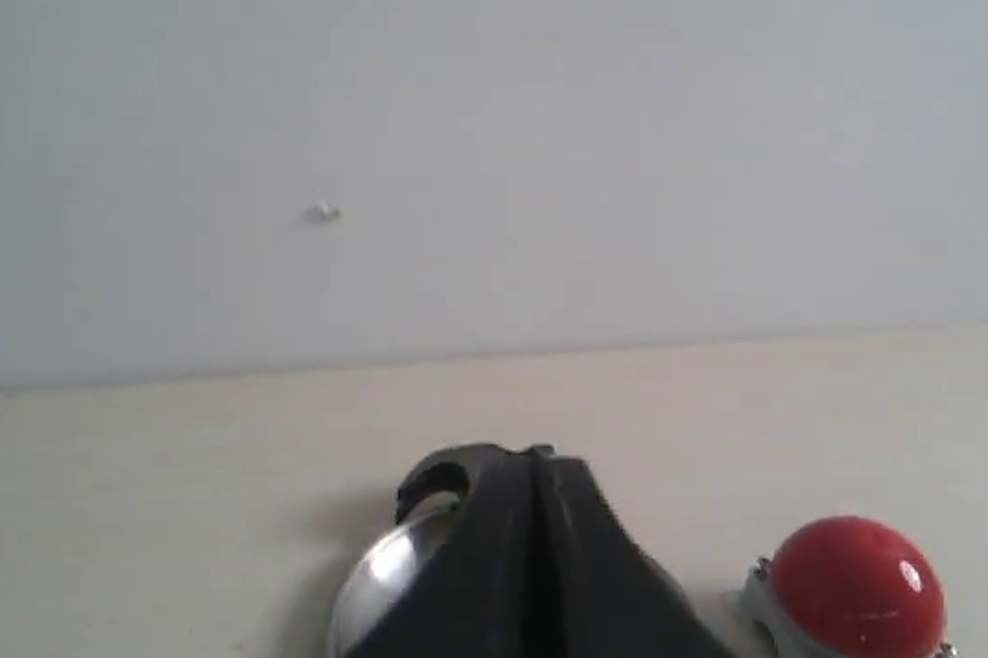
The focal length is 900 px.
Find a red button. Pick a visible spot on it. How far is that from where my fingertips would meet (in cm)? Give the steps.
Where the fingertips would meet: pixel (544, 523), depth ≈ 12.0 cm
Red button: pixel (856, 585), depth ≈ 46.5 cm
Forward = object depth - fingertip depth = 46.5 - 12.0 = 34.5 cm
Right of the fingertips ≈ 16.3 cm
Down from the fingertips ≈ 12.2 cm
Straight-line distance = √(forward² + right² + down²) = √(34.5² + 16.3² + 12.2²) = 40.1 cm
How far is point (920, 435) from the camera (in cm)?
70.9
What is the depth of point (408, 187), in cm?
60.5
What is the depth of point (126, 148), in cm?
53.1
